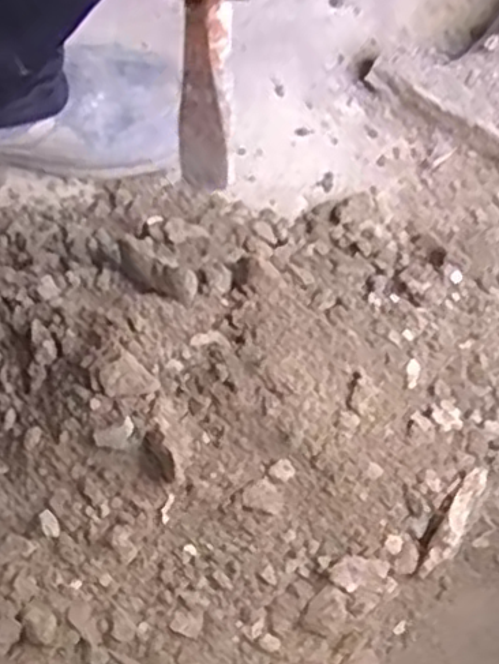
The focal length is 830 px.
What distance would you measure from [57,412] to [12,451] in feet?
0.130

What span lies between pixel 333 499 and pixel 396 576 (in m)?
0.061

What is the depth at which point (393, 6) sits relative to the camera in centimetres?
72.7

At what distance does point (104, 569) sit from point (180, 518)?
5.5cm

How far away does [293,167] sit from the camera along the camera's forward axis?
65.3 cm

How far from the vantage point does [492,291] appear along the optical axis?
586 mm

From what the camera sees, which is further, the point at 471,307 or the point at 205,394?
the point at 471,307

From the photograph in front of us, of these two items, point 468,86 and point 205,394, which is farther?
point 468,86

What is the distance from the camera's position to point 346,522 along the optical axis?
48.5cm

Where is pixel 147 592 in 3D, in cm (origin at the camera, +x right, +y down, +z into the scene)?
(-6.0, 15.3, 47.5)

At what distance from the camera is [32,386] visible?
0.488 metres

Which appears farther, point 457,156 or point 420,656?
point 457,156

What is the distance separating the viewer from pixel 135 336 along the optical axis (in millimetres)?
470

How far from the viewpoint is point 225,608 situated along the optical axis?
47.7 cm

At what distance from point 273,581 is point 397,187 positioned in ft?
1.051

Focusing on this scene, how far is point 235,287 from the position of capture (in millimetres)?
521

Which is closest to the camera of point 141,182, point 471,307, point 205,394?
point 205,394

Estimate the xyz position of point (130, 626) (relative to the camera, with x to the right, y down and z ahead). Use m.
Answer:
(-0.071, 0.174, 0.471)

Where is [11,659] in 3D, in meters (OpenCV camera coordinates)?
(-0.143, 0.195, 0.473)

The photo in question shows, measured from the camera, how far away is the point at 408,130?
66.9cm

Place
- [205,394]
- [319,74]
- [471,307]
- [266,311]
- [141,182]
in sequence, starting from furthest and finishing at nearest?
[319,74], [141,182], [471,307], [266,311], [205,394]

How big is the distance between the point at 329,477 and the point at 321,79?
35.2 centimetres

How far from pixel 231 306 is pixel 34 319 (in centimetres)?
11.8
